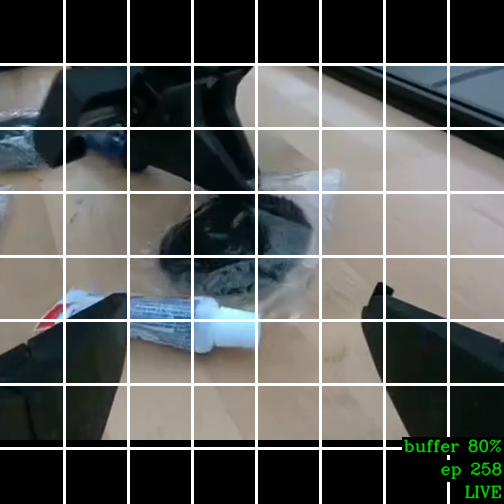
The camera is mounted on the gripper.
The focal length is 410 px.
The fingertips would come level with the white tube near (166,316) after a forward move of 6 centimetres.
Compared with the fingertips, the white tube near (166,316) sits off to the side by 3 centimetres left.
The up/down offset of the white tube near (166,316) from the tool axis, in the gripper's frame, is 4 centimetres down.
